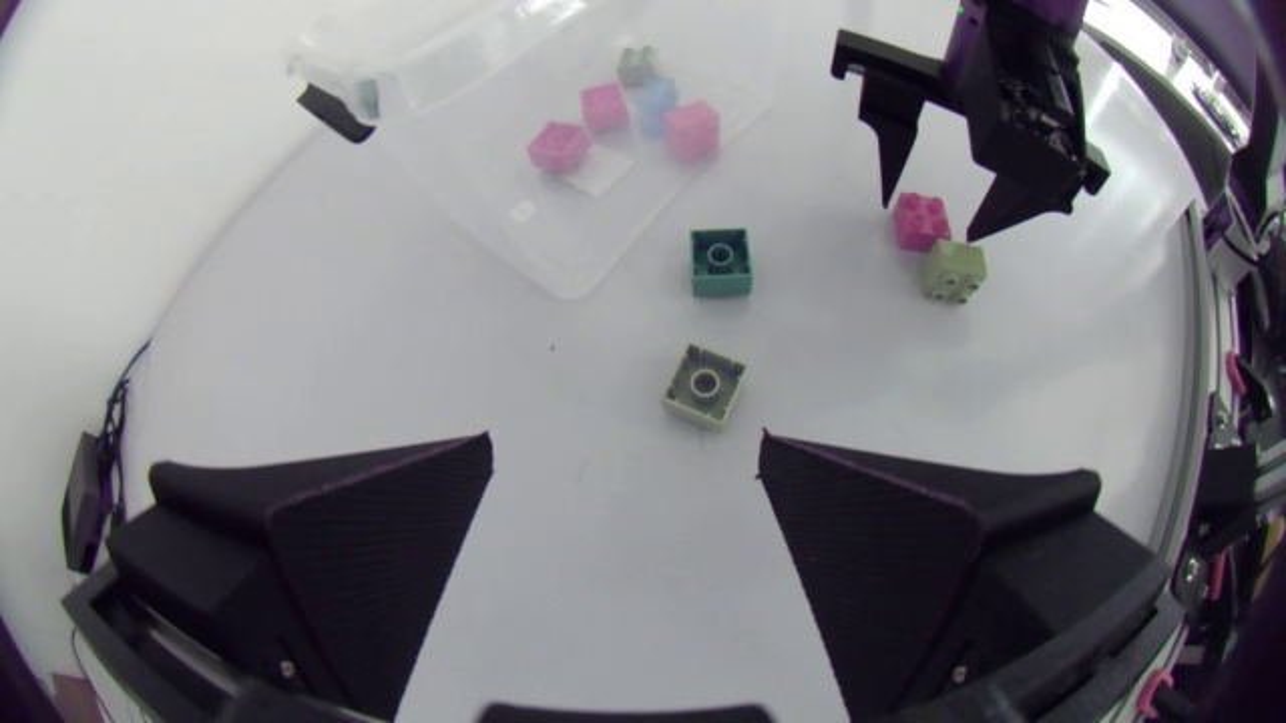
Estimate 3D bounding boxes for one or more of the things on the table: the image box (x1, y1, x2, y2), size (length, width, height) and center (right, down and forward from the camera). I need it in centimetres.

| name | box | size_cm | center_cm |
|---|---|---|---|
| teal toy block | [920, 239, 987, 305] | [3.4, 2.5, 3.1] | [17.6, -4.5, 21.5] |
| teal toy block | [663, 343, 745, 432] | [3.4, 3.1, 2.2] | [2.9, 1.5, 21.7] |
| teal toy block | [691, 229, 754, 297] | [3.2, 3.1, 2.2] | [4.4, -5.1, 24.1] |

